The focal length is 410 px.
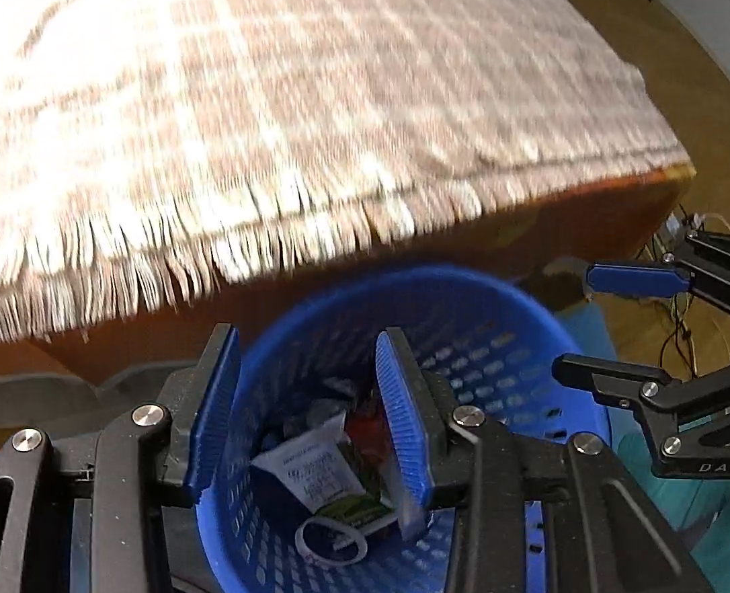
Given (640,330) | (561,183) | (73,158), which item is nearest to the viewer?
(73,158)

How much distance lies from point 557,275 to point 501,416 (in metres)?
0.27

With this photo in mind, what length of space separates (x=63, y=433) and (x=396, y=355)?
1.327 feet

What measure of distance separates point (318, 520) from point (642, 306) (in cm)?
64.2

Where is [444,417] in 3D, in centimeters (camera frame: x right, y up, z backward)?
(1.8, -2.6, -8.6)

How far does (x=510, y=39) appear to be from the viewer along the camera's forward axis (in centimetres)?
28.0

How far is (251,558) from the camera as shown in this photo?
0.658 ft

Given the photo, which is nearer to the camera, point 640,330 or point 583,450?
point 583,450

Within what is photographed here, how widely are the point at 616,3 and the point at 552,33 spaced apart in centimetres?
184.8

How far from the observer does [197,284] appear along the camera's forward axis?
0.505 feet

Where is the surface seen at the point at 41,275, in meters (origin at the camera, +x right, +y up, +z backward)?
(-0.132, 0.004, -0.133)

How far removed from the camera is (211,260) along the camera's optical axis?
0.16 meters

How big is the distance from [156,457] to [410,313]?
8.82 inches

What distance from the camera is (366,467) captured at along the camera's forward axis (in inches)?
13.57

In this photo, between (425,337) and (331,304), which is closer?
(331,304)

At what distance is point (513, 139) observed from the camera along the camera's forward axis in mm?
231

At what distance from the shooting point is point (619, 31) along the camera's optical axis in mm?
1177

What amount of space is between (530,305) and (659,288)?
88 millimetres

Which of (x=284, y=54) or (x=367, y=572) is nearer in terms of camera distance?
(x=284, y=54)

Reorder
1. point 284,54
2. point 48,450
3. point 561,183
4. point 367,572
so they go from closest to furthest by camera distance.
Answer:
1. point 48,450
2. point 284,54
3. point 561,183
4. point 367,572

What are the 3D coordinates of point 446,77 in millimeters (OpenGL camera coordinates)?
(56, 136, -235)

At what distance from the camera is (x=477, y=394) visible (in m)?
0.35

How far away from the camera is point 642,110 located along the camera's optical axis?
32.5 centimetres
